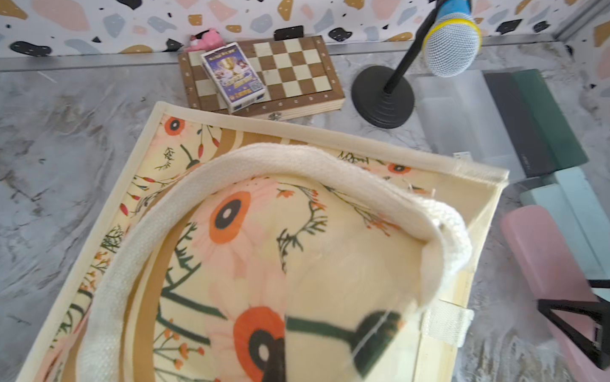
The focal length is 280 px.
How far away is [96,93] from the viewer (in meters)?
0.41

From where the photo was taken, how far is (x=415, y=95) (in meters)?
0.52

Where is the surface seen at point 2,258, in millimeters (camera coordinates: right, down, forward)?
(-355, 74, 326)

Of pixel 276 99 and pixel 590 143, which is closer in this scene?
pixel 276 99

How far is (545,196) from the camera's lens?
1.616 ft

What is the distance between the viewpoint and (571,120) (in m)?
0.60

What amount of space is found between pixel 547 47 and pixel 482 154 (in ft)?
1.21

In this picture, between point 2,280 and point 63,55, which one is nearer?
point 2,280

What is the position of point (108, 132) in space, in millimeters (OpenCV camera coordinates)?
(-277, -76, 396)

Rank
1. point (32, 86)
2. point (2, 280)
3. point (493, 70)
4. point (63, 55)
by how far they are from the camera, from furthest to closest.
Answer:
point (493, 70) > point (63, 55) > point (32, 86) > point (2, 280)

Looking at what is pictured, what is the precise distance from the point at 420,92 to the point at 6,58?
2.139 ft

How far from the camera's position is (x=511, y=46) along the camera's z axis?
62.4cm

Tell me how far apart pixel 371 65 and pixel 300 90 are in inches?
6.86

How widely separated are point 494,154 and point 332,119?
0.28 meters

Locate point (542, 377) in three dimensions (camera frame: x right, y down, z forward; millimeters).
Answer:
(344, 251, 419)

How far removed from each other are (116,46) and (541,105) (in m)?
0.76

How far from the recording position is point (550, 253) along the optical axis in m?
0.40

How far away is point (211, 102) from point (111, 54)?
7.45 inches

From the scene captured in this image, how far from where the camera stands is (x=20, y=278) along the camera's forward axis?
12.74 inches

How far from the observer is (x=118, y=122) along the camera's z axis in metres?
0.40

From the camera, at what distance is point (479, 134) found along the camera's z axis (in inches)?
19.73

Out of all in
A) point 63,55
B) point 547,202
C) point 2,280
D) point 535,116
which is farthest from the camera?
point 535,116

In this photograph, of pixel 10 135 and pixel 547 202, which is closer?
pixel 10 135
